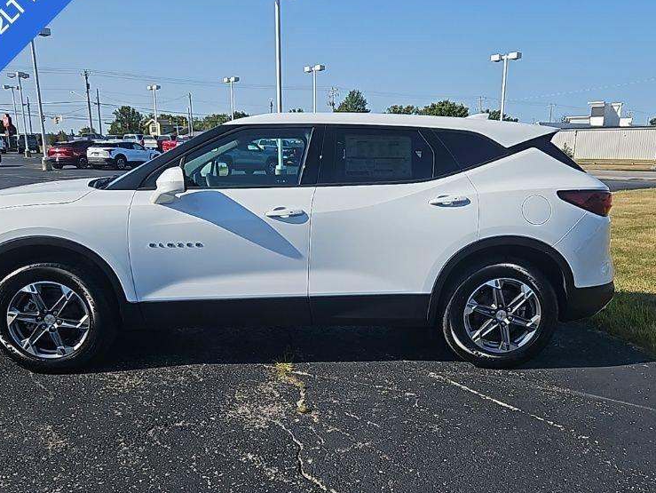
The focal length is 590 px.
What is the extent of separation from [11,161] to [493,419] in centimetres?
4551

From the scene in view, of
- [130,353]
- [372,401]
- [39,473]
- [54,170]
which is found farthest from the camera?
[54,170]

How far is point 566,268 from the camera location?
13.9ft

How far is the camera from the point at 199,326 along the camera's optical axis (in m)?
4.12

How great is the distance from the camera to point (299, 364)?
434cm

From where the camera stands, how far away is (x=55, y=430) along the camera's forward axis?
3.28m

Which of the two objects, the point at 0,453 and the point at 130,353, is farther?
the point at 130,353

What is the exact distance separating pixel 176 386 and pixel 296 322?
3.07ft

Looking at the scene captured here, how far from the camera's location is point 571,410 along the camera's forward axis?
367cm

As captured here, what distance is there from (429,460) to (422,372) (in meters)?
1.19

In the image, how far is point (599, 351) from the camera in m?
4.77

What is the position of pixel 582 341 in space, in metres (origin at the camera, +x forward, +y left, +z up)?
(5.00, -2.14, -0.80)

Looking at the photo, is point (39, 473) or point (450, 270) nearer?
point (39, 473)

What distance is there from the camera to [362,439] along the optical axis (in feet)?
10.8

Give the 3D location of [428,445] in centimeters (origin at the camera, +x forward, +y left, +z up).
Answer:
(322, -55, -109)

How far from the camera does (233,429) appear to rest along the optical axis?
3343 millimetres

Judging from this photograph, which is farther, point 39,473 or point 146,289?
point 146,289

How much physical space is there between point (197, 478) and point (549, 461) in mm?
1815

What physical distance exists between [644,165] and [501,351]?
152ft

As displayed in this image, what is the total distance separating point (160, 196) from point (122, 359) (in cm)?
131

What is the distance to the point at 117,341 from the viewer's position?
15.5 feet

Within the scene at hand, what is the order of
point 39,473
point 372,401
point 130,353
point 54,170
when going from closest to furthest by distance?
point 39,473
point 372,401
point 130,353
point 54,170

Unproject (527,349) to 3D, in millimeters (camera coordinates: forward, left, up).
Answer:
(4282, -1439, -745)
